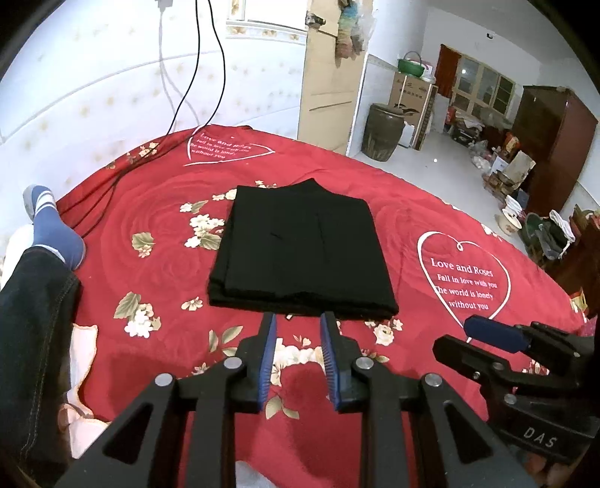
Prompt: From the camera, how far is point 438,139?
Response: roughly 2898 millimeters

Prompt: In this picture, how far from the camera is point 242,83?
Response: roughly 538 millimeters

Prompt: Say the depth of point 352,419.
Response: roughly 177 millimeters

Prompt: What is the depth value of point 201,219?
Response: roughly 322 millimeters

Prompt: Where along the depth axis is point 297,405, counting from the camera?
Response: roughly 185 millimeters

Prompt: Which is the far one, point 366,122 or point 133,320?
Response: point 366,122

